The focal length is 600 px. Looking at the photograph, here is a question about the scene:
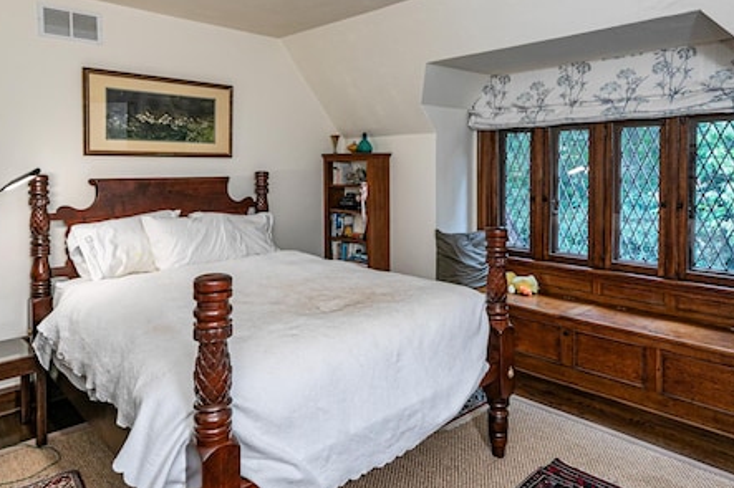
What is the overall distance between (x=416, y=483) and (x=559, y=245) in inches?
93.9

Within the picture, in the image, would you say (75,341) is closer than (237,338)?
No

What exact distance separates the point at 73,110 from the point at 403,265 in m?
2.65

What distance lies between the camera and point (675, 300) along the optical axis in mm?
3718

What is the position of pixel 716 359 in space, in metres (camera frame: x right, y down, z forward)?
(1.84, 0.61, 3.09)

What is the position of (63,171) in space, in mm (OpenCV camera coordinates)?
(-1903, -454, 3778)

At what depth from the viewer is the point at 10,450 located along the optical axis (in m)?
3.09

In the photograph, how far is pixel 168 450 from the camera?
1.81 meters

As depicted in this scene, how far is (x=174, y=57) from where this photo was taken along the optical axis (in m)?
4.25

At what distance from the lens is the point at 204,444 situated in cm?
170

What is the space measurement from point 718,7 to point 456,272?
2356 mm

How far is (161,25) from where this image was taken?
4.16 m

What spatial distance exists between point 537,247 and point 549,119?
0.95 metres

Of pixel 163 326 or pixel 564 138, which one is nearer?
pixel 163 326

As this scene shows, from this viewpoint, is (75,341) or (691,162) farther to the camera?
(691,162)

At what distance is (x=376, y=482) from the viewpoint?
2.73m

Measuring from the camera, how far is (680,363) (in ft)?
10.6

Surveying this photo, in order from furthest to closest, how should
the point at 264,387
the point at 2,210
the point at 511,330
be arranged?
the point at 2,210
the point at 511,330
the point at 264,387

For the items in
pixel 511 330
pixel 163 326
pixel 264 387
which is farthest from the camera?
pixel 511 330

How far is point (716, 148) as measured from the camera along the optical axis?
3548mm

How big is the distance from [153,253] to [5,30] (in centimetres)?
152

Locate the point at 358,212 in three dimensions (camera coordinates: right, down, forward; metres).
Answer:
(-0.07, -0.26, 4.96)

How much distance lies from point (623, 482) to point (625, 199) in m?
2.01
